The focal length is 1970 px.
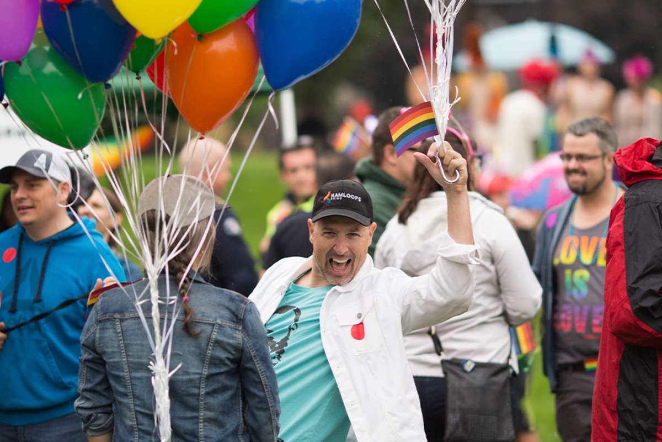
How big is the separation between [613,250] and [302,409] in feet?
4.70

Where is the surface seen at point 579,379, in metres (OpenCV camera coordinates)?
(1.39, 0.89, 11.07)

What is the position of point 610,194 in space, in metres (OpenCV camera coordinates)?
(1.61, -0.15, 11.37)

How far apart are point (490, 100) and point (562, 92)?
55.0 inches

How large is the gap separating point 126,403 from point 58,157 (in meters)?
2.94

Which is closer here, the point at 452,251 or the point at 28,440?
the point at 452,251

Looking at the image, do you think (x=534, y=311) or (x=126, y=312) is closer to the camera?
(x=126, y=312)

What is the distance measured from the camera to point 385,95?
190 ft

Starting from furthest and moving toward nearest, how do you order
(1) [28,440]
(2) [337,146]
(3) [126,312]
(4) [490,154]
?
(4) [490,154]
(2) [337,146]
(1) [28,440]
(3) [126,312]

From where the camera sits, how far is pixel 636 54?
55969mm

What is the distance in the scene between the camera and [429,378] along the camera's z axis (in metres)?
9.80

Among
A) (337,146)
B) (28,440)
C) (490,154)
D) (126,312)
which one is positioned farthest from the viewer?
(490,154)

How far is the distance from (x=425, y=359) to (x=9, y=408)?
2.09m

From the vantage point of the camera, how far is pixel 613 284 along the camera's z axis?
306 inches

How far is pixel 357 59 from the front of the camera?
48.3m

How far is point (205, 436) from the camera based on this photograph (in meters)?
6.70

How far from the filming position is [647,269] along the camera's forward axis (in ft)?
24.7

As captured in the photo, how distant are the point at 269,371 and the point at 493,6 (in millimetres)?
60149

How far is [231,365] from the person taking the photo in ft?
22.1

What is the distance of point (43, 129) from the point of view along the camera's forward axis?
7582 millimetres

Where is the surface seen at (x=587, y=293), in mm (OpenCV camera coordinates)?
(1443, 409, 11109)

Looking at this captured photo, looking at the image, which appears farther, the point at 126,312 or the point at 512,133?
the point at 512,133

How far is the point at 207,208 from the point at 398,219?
10.1 feet
